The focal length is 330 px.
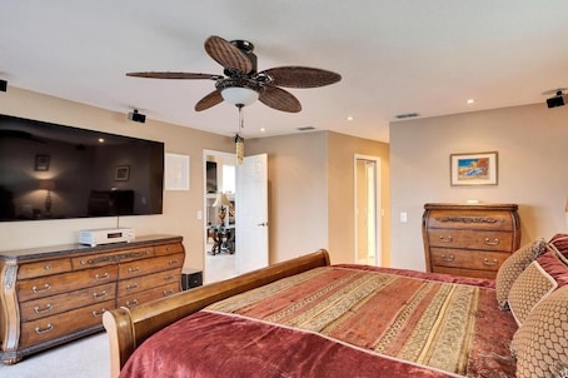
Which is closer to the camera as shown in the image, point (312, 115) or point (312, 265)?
point (312, 265)

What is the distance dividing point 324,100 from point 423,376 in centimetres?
294

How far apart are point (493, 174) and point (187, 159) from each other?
414cm

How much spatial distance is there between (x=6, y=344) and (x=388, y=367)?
10.8ft

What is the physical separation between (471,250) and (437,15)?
8.48 ft

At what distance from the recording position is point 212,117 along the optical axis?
14.2 ft

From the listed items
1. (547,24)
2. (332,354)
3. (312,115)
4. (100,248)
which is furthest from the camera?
(312,115)

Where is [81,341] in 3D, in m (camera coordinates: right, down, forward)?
(-1.92, 1.47, 3.32)

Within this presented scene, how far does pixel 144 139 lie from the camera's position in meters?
4.42

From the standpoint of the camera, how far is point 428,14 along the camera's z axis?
1.87m

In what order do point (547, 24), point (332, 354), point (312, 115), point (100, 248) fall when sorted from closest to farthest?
point (332, 354)
point (547, 24)
point (100, 248)
point (312, 115)

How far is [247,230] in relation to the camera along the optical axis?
5.56 m

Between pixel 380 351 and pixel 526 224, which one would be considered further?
pixel 526 224

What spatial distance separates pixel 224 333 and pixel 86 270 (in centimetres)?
254

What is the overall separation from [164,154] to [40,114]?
4.61ft

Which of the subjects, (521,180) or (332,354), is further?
(521,180)

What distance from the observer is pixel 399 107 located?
374 centimetres

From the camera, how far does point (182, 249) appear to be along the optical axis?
4256 millimetres

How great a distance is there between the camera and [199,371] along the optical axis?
1260mm

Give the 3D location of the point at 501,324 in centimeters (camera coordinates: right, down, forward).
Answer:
(102, 64, 145)

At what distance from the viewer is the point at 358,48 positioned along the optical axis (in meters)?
2.31

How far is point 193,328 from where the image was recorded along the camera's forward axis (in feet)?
4.98

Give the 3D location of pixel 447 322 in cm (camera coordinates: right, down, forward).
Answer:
(79, 64, 150)
